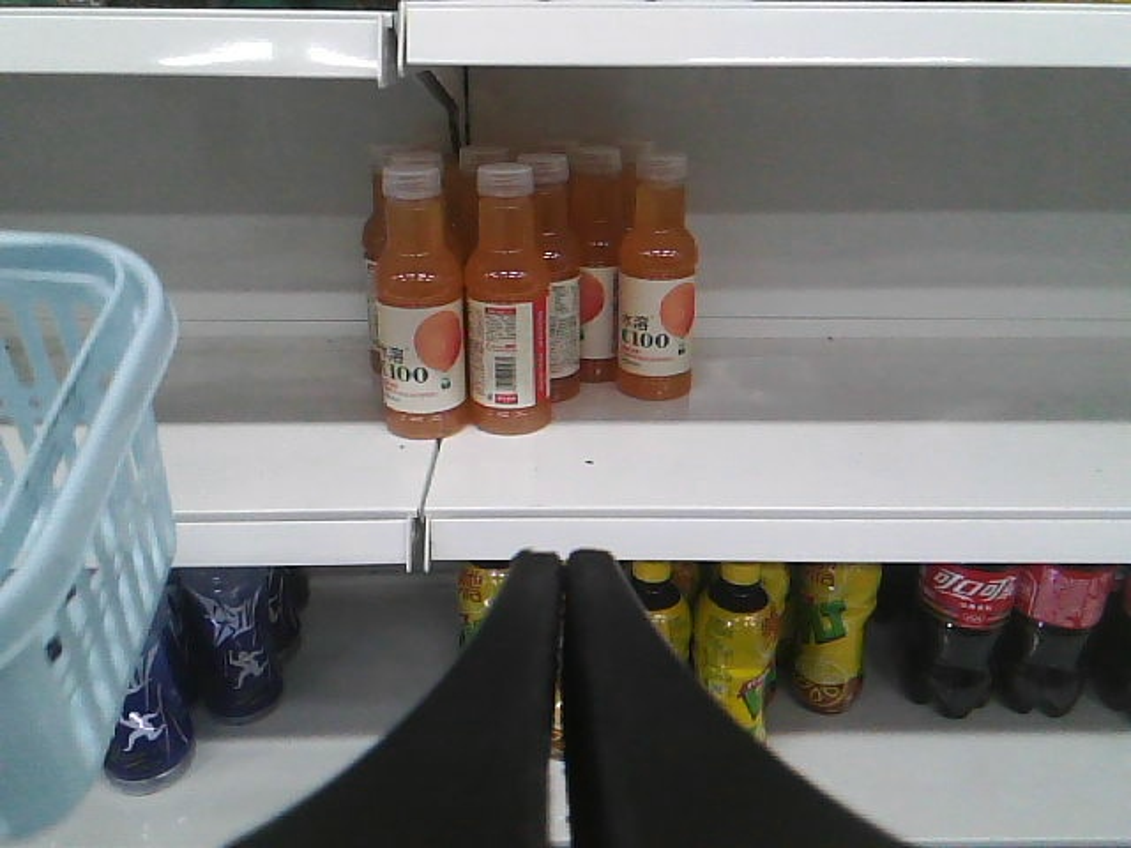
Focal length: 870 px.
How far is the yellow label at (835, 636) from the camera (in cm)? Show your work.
Physical size ≈ 6.0 cm
Endpoints: (795, 635), (864, 638)
Size in pixels = sqrt((864 - 795)^2 + (638 - 635)^2) = 69 px
Depth = focal length * physical size / size in pixels = 870 * 6.0 / 69 = 75.7 cm
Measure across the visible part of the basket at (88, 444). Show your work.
Physical size ≈ 21.0 cm
Endpoints: (88, 239), (88, 788)
Size in pixels = 788 - 239 = 549 px
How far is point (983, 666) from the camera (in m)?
0.793
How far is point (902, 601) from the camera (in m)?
0.866
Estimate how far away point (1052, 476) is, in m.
0.619
